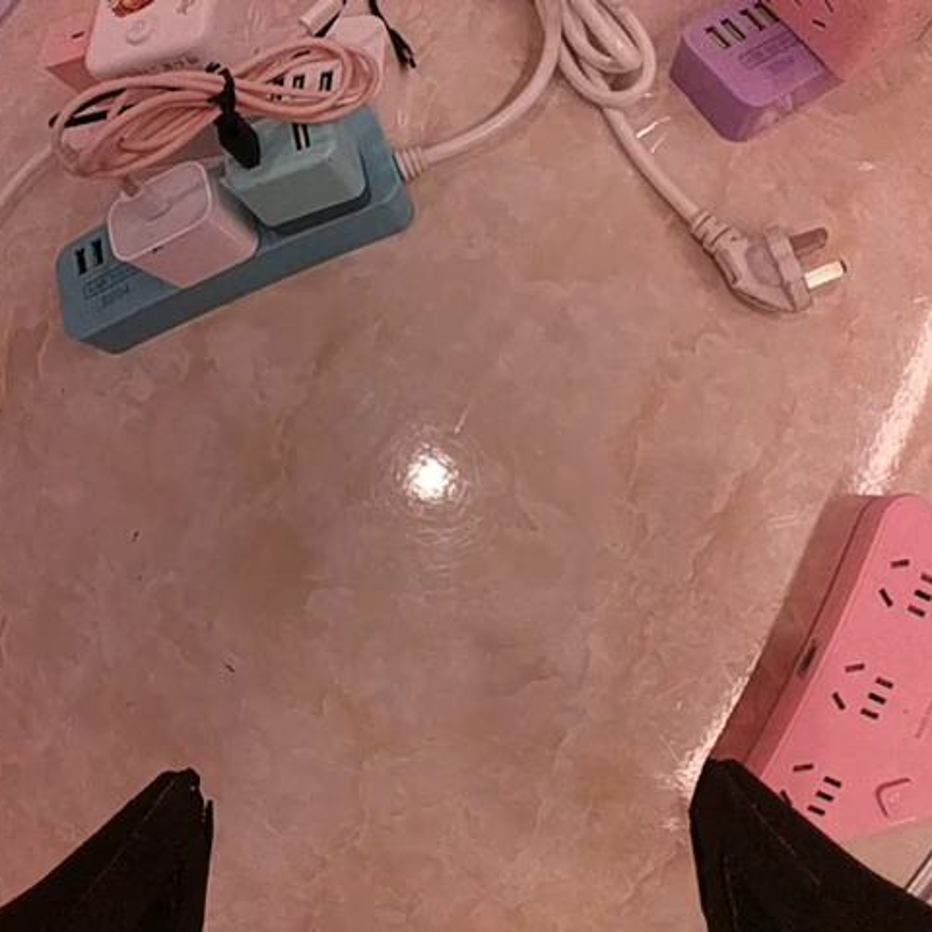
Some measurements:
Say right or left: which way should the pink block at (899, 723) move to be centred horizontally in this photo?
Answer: left
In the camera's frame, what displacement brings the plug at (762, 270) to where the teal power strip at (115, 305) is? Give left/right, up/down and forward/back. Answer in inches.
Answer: left: 10.2 inches; down: 0.2 inches; forward: 1.1 inches
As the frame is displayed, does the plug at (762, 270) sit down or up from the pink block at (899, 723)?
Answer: up
